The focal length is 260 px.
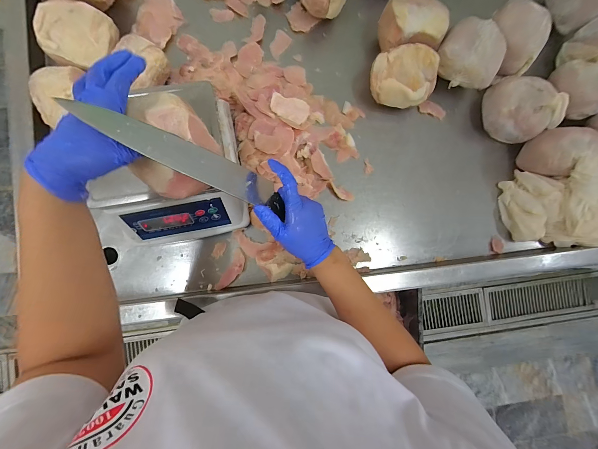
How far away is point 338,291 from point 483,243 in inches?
15.41

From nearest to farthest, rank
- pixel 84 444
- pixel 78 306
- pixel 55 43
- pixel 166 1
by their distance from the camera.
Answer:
pixel 84 444, pixel 78 306, pixel 55 43, pixel 166 1

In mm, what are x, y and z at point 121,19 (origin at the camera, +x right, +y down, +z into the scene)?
(-378, -438, 564)

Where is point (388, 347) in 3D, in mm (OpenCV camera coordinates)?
(120, 165, 354)

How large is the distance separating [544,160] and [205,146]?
2.200 feet

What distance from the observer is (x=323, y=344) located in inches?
9.79

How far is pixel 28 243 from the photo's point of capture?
0.25 meters

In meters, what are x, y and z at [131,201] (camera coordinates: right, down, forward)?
(-0.252, -0.034, 0.399)

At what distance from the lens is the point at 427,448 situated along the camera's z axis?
18.7 cm

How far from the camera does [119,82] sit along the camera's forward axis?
0.28 m

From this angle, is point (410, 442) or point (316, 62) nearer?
point (410, 442)

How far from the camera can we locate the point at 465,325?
1426 millimetres

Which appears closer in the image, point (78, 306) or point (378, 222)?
point (78, 306)

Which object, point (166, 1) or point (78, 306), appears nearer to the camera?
point (78, 306)

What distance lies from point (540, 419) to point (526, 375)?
194mm

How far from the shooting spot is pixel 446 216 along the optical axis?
1.887ft

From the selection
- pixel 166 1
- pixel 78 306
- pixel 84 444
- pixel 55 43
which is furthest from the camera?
pixel 166 1

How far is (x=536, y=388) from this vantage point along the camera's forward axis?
138.9 cm

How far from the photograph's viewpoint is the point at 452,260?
1.814 feet

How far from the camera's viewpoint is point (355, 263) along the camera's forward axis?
549 mm

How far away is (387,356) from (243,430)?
23.2cm

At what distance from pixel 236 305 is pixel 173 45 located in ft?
1.87

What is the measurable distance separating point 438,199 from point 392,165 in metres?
0.13
